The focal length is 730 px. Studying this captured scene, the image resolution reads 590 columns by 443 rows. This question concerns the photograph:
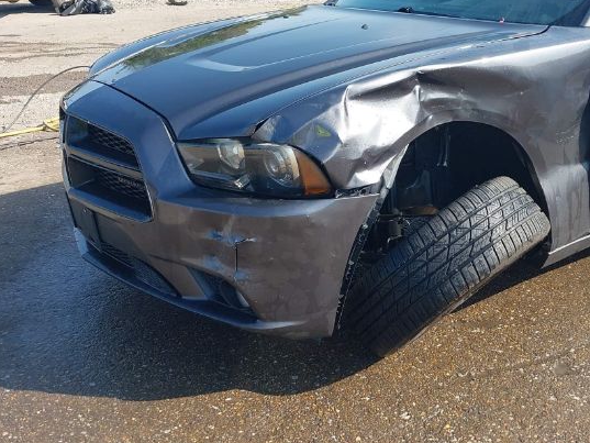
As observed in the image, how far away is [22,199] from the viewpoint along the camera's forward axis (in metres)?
4.76

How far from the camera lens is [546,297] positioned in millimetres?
3338

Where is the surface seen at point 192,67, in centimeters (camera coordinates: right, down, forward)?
(-41, -62, 292)

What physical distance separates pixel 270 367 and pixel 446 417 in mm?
709

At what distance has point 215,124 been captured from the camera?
2.43 m

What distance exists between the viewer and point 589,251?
3.73m

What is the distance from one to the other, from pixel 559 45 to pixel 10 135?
4649mm

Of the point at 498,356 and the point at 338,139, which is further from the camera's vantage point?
the point at 498,356

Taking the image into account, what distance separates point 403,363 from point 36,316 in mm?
1648

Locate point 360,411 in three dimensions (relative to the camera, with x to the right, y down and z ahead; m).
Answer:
(0.23, 0.67, 2.63)

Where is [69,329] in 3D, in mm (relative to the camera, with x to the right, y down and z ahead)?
(-970, 462, 3222)

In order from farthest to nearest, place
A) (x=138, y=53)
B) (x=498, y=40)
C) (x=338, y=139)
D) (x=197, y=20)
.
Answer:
(x=197, y=20)
(x=138, y=53)
(x=498, y=40)
(x=338, y=139)

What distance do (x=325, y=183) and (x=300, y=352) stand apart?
92cm

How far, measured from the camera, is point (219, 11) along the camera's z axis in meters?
14.5

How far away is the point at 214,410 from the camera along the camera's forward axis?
8.74 ft

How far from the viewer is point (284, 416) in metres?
2.63

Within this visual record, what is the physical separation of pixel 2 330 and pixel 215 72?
147cm

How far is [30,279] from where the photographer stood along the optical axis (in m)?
3.69

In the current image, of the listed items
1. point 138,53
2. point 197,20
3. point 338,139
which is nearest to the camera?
point 338,139

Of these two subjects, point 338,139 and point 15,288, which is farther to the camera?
point 15,288

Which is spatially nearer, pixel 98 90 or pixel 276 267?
pixel 276 267

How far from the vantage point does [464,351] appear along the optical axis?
117 inches

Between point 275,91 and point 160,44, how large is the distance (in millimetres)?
1154
